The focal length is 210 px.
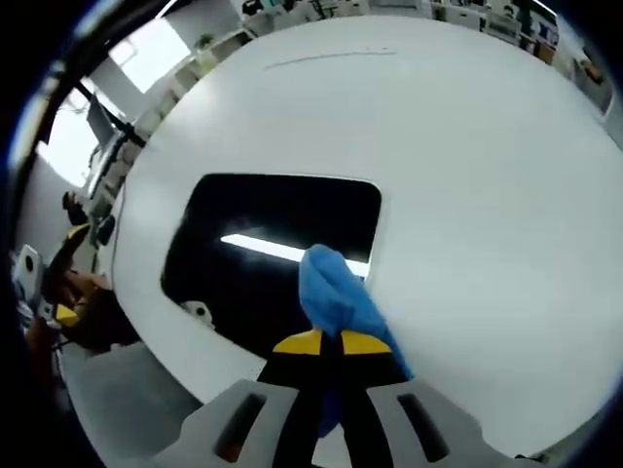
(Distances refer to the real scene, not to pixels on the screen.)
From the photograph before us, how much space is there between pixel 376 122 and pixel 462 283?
0.179 meters

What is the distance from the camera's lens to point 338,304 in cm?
10.9

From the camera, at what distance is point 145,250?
23.4cm

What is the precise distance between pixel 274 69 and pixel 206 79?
1.440 ft

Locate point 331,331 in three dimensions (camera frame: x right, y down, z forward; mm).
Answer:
(5, 50, 103)

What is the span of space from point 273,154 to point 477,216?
21.3 centimetres

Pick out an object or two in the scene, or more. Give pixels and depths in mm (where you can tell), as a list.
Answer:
- dark rectangular mirror [263,244]
- blue cleaning cloth [335,297]: 110 mm
- table [467,195]: 140 mm

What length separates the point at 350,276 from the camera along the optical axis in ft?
0.383

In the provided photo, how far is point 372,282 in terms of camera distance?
0.140 metres

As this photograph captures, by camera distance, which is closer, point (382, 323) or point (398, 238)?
point (382, 323)

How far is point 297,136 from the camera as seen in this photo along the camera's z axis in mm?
213

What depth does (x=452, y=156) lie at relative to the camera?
0.511 ft

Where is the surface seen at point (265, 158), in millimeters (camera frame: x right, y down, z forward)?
(-64, -90, 213)

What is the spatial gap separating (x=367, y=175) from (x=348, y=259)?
0.077 meters

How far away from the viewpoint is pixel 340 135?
19.6 cm

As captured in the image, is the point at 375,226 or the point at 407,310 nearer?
the point at 407,310

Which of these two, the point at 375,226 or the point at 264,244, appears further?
the point at 264,244

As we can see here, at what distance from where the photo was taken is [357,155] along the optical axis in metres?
0.181
